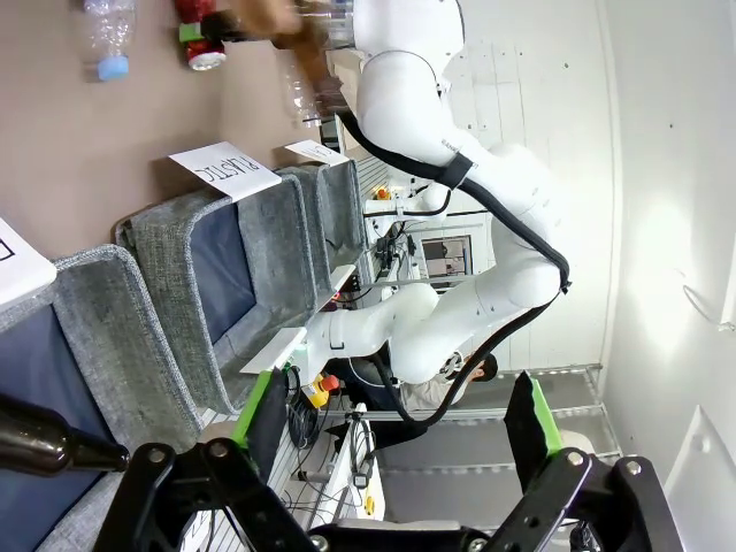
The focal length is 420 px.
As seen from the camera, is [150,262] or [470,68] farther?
[470,68]

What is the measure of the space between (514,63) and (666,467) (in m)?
3.91

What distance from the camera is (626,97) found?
3.04 meters

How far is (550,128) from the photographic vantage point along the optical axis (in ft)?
11.04

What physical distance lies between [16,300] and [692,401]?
3818 millimetres

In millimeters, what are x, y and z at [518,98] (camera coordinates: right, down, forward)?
(1340, -1638, 3311)

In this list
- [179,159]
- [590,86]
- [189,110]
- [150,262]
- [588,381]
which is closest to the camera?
[150,262]

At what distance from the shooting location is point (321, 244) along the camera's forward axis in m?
0.69

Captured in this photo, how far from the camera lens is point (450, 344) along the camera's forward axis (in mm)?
858

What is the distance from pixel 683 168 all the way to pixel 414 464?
346.9 cm

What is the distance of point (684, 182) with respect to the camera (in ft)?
8.18

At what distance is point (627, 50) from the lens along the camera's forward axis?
109.99 inches

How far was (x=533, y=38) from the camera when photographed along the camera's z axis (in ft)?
10.06

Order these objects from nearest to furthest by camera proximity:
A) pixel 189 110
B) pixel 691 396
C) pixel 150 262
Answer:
1. pixel 150 262
2. pixel 189 110
3. pixel 691 396

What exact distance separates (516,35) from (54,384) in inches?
155.28

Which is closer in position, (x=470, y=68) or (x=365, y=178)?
(x=365, y=178)

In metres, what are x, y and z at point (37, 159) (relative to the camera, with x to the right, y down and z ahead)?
(-0.283, -0.105, 0.266)

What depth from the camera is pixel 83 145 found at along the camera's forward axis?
12.55 inches

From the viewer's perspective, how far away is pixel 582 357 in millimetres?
4256

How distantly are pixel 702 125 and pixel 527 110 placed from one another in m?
1.60

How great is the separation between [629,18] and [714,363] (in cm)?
293.5

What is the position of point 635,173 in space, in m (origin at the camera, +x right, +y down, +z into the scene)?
(2.451, -0.998, 3.185)
